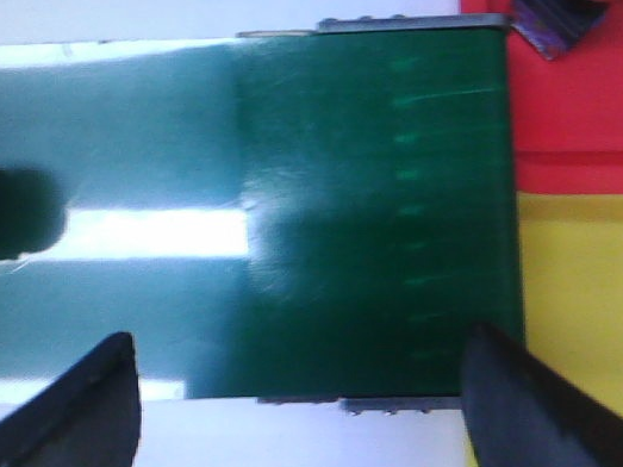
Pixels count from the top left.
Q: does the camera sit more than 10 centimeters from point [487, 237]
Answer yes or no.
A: yes
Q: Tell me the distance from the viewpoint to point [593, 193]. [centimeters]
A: I'd say 27.8 centimeters.
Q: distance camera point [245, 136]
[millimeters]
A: The camera is 237 millimeters from point [245, 136].
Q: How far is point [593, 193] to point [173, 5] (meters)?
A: Roughly 0.230 meters in a straight line.
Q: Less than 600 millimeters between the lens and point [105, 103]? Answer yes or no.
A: yes
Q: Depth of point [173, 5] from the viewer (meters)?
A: I'd say 0.307 meters.
